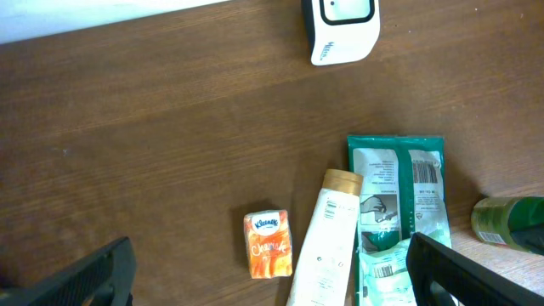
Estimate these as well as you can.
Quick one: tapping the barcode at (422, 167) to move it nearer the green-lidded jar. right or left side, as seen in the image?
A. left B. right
A. left

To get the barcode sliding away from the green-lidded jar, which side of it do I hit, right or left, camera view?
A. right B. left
A. right

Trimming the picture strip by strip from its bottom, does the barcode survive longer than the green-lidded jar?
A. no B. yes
B. yes

